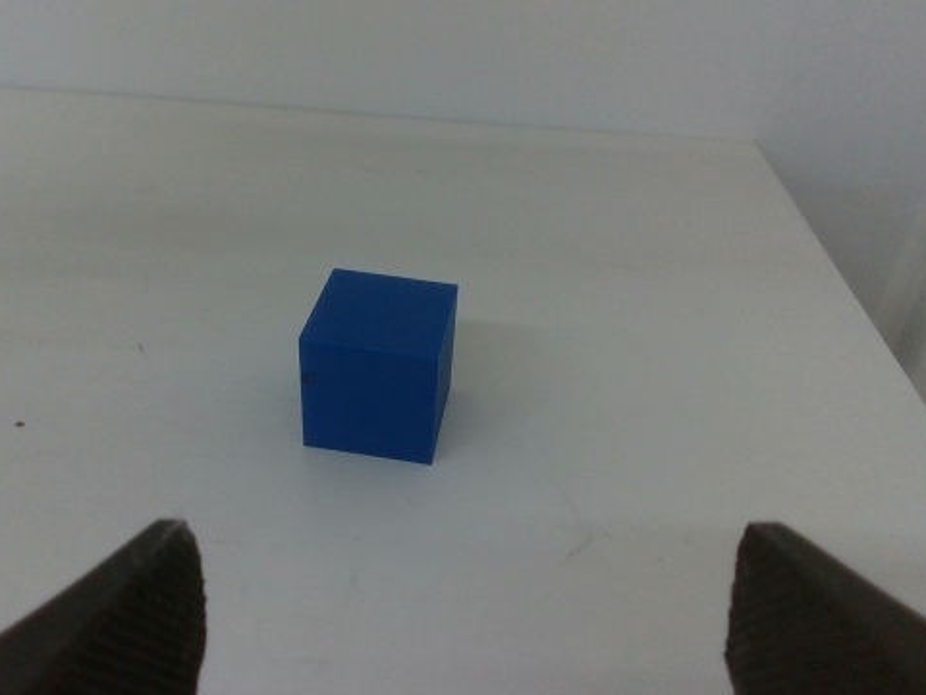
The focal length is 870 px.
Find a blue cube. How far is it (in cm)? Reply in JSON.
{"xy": [375, 363], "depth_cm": 30.0}
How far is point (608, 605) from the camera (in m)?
0.274
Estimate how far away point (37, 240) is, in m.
0.451
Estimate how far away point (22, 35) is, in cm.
60.8
